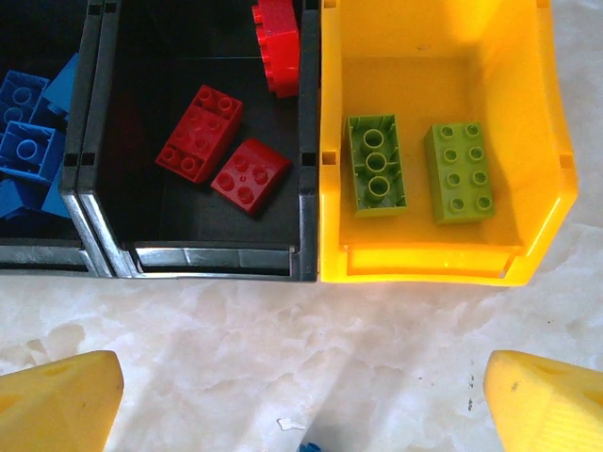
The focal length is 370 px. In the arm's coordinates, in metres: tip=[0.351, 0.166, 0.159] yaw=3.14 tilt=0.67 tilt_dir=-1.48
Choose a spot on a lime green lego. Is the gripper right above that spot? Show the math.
Lime green lego: pixel (457, 165)
Where the gripper would land: (320, 335)
Gap right in the picture ≈ 0.090 m
Gap up in the picture ≈ 0.104 m
Picture right, in the arm's axes = (cos(yaw), sin(yaw)) = (cos(3.14), sin(3.14)) = (-1.000, 0.002)
Picture up, in the arm's axes = (-sin(yaw), cos(yaw)) = (-0.002, -1.000)
Move = gap right × picture right + gap up × picture up = 0.090 × (-1.000, 0.002) + 0.104 × (-0.002, -1.000) = (-0.090, -0.104) m
Target = tip + move = (0.351, 0.166) + (-0.090, -0.104) = (0.261, 0.062) m
Length of the move = √((-0.090)² + (-0.104)²) = 0.138 m
Lined up (within 0.02 m)? 0.138 ≥ 0.02, so no
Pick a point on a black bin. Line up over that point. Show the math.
Black bin: pixel (162, 225)
Where the gripper would land: (320, 335)
Gap right in the picture ≈ -0.106 m
Gap up in the picture ≈ 0.073 m
Picture right, in the arm's axes = (cos(yaw), sin(yaw)) = (cos(3.14), sin(3.14)) = (-1.000, 0.002)
Picture up, in the arm's axes = (-sin(yaw), cos(yaw)) = (-0.002, -1.000)
Move = gap right × picture right + gap up × picture up = -0.106 × (-1.000, 0.002) + 0.073 × (-0.002, -1.000) = (0.106, -0.073) m
Target = tip + move = (0.351, 0.166) + (0.106, -0.073) = (0.457, 0.093) m
Length of the move = √(0.106² + (-0.073)²) = 0.129 m
Lined up before the move (within 0.02 m)? 0.129 ≥ 0.02, so no
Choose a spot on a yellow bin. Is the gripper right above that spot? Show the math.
Yellow bin: pixel (430, 61)
Where the gripper would land: (320, 335)
Gap right in the picture ≈ 0.085 m
Gap up in the picture ≈ 0.193 m
Picture right, in the arm's axes = (cos(yaw), sin(yaw)) = (cos(3.14), sin(3.14)) = (-1.000, 0.002)
Picture up, in the arm's axes = (-sin(yaw), cos(yaw)) = (-0.002, -1.000)
Move = gap right × picture right + gap up × picture up = 0.085 × (-1.000, 0.002) + 0.193 × (-0.002, -1.000) = (-0.085, -0.193) m
Target = tip + move = (0.351, 0.166) + (-0.085, -0.193) = (0.266, -0.027) m
Length of the move = √((-0.085)² + (-0.193)²) = 0.211 m
Lined up (within 0.02 m)? 0.211 ≥ 0.02, so no
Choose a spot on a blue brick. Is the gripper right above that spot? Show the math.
Blue brick: pixel (32, 150)
Where the gripper would land: (320, 335)
Gap right in the picture ≈ -0.179 m
Gap up in the picture ≈ 0.115 m
Picture right, in the arm's axes = (cos(yaw), sin(yaw)) = (cos(3.14), sin(3.14)) = (-1.000, 0.002)
Picture up, in the arm's axes = (-sin(yaw), cos(yaw)) = (-0.002, -1.000)
Move = gap right × picture right + gap up × picture up = -0.179 × (-1.000, 0.002) + 0.115 × (-0.002, -1.000) = (0.179, -0.115) m
Target = tip + move = (0.351, 0.166) + (0.179, -0.115) = (0.530, 0.051) m
Length of the move = √(0.179² + (-0.115)²) = 0.213 m
Lined up (within 0.02 m)? 0.213 ≥ 0.02, so no
